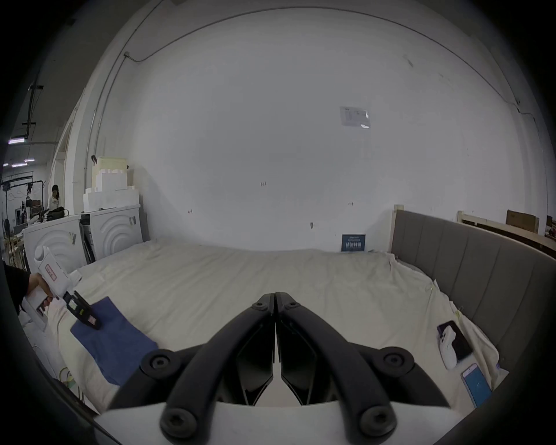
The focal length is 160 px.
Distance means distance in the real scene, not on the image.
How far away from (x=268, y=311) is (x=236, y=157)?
119.9 cm

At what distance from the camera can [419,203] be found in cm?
95.3

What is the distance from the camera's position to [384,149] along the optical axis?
0.942 m

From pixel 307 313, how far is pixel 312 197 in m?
1.055

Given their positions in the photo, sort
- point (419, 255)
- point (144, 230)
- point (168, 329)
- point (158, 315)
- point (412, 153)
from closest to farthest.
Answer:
point (168, 329) < point (158, 315) < point (419, 255) < point (412, 153) < point (144, 230)

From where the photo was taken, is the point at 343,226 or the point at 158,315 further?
the point at 343,226

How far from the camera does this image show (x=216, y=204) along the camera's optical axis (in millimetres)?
1202

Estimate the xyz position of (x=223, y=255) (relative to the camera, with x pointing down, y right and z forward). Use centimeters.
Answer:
(20.7, -35.1, 100.4)

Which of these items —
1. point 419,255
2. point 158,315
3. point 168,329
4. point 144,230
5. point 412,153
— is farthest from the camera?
point 144,230

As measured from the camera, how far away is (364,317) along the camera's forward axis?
1.406ft

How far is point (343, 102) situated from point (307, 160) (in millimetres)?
535

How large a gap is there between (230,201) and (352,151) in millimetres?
943

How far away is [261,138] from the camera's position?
1.067 metres

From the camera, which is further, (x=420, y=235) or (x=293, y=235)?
(x=293, y=235)

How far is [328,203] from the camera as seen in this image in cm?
107.6

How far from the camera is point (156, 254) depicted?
91.0 centimetres

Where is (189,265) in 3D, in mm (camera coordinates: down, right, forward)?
(237, -498, 820)

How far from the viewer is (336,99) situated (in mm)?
927

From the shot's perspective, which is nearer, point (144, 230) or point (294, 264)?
point (294, 264)

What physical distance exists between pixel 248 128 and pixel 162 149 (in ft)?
2.885

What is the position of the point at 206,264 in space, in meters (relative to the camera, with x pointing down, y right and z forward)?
(0.232, -0.401, 0.848)

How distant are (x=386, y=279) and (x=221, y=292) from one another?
0.717 meters

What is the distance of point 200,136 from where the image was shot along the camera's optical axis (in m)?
1.129
